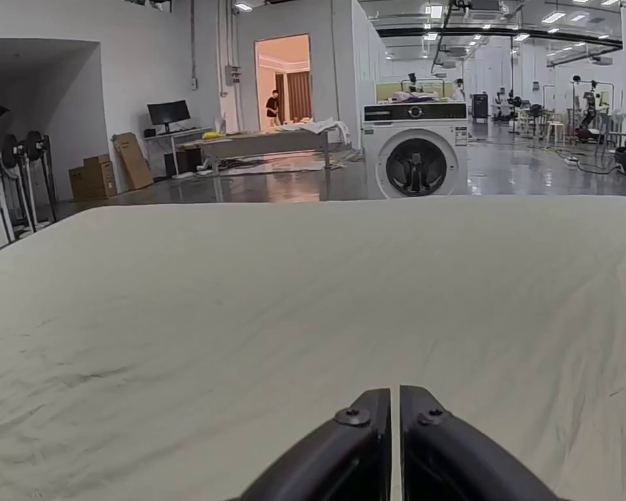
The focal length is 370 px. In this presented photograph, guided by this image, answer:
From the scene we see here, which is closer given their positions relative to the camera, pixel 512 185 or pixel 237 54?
pixel 512 185

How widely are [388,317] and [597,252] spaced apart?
0.404m

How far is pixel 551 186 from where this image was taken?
125.94 inches

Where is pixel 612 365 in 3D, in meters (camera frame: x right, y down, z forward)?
(0.291, 0.124, 0.272)

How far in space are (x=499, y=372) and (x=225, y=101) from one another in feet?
23.222

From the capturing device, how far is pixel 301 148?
204.2cm

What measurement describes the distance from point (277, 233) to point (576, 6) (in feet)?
29.158

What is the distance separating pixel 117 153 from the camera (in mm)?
5155

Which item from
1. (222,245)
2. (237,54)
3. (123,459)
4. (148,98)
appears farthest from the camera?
(237,54)

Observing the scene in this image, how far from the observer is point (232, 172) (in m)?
6.081

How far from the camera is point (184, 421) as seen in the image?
12.57 inches

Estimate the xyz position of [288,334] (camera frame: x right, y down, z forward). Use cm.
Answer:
(-3.0, 9.9, 43.4)

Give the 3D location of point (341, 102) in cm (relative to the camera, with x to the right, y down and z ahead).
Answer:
(45.3, -276.1, 653.4)

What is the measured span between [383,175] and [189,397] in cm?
186.5

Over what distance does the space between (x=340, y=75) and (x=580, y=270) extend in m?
6.749

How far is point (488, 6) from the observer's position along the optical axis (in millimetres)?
6068

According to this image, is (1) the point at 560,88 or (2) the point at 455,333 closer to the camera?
(2) the point at 455,333

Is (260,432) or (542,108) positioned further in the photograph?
(542,108)

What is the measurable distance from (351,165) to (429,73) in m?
3.412

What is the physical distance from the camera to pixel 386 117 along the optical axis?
190.3 cm

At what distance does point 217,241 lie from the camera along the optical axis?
79.8 cm

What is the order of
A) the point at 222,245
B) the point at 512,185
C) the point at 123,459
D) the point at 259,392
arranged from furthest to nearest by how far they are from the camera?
the point at 512,185, the point at 222,245, the point at 259,392, the point at 123,459

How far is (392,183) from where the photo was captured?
2078 millimetres
